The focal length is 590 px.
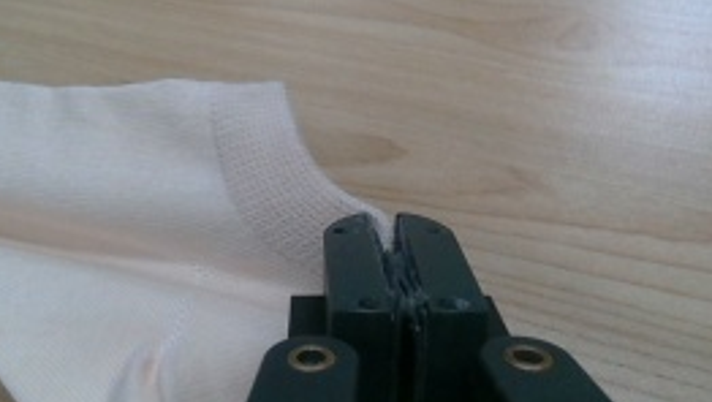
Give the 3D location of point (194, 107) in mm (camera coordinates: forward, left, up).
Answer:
(137, 38, 22)

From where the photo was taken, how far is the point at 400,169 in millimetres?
161

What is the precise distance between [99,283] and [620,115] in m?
0.142

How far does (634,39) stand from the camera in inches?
7.12

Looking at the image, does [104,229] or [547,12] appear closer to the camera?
[104,229]

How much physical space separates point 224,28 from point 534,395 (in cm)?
17.3

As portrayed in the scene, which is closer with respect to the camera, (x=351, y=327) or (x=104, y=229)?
(x=351, y=327)

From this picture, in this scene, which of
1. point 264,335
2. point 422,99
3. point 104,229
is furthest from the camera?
point 422,99

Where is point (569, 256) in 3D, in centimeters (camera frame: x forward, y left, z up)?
(14.1, -5.0, -1.3)

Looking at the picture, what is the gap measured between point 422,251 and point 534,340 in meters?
0.023

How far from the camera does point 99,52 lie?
0.202 metres

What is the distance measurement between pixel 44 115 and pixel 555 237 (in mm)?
134

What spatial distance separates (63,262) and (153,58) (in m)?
0.084

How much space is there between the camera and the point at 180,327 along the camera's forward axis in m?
0.122

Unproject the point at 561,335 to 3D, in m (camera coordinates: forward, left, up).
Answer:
(0.130, -0.045, -0.030)

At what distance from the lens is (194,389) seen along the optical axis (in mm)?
108

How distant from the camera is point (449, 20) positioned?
7.64 inches

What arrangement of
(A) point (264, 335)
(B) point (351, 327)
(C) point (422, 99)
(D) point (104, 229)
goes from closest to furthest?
1. (B) point (351, 327)
2. (A) point (264, 335)
3. (D) point (104, 229)
4. (C) point (422, 99)

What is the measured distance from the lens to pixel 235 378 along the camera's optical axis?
109 mm

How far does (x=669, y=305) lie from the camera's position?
0.132 m

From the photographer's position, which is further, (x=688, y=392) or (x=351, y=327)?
(x=688, y=392)

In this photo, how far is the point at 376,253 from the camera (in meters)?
0.093
